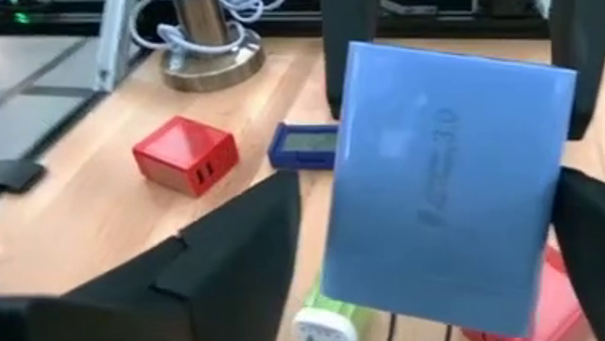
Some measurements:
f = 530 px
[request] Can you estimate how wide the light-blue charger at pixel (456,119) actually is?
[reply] about 0.041 m
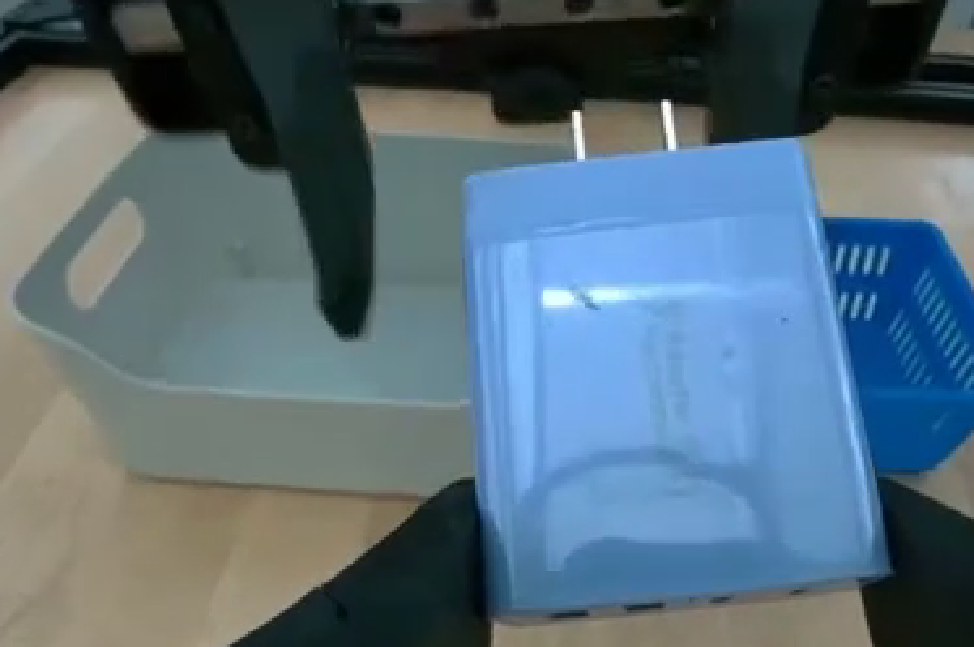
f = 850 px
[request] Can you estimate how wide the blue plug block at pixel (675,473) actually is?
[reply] about 0.044 m
